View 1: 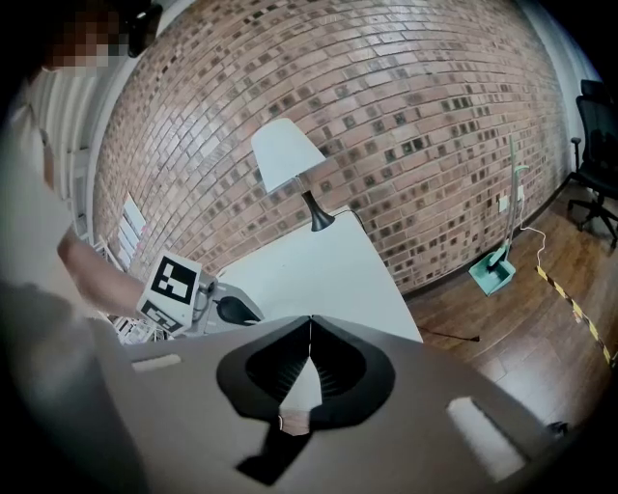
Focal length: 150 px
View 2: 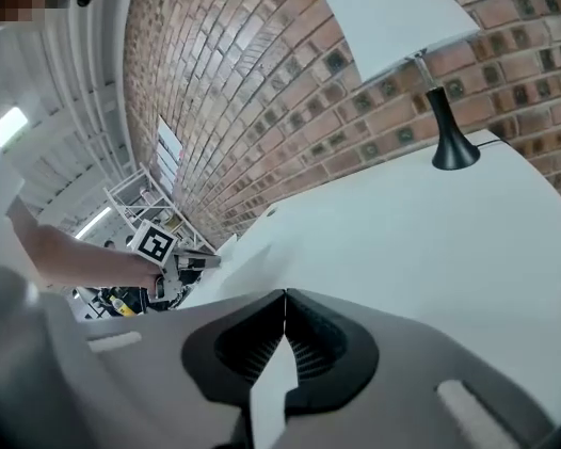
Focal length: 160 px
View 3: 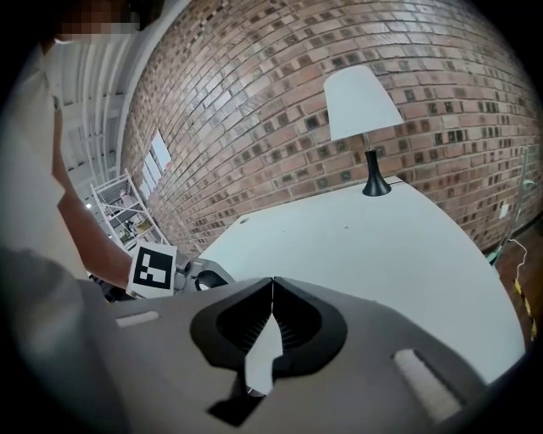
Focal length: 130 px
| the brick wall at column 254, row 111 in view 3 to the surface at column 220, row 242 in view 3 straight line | 60.2 cm |
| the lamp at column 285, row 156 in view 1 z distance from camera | 35.6 cm |
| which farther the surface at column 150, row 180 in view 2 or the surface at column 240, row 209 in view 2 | the surface at column 150, row 180 in view 2 |
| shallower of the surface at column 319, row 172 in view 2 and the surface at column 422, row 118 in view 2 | the surface at column 422, row 118 in view 2 |
